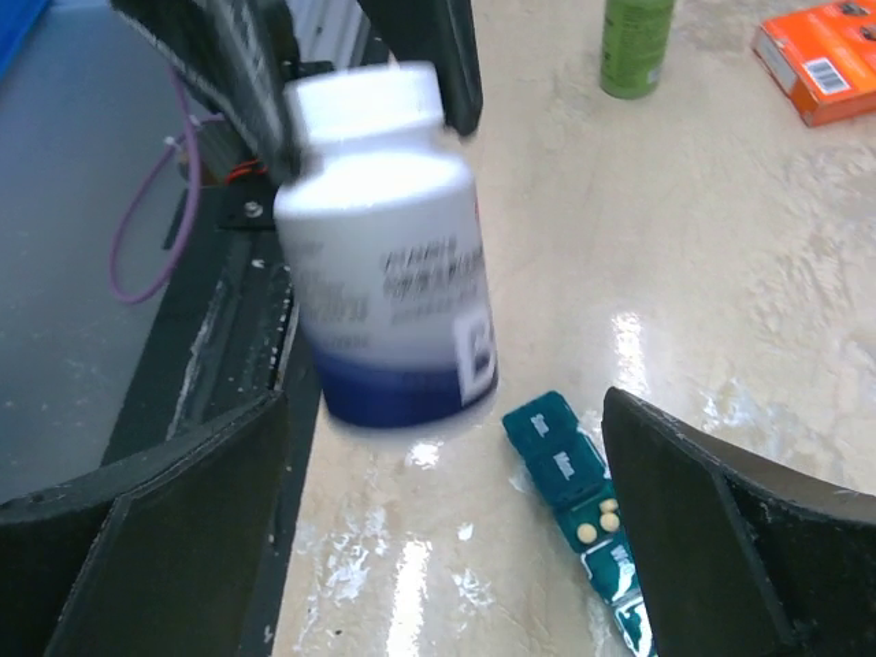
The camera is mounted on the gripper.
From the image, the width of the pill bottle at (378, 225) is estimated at 0.044 metres.
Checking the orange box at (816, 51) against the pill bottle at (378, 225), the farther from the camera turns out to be the orange box.
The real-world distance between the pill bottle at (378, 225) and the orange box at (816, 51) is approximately 0.454 metres.
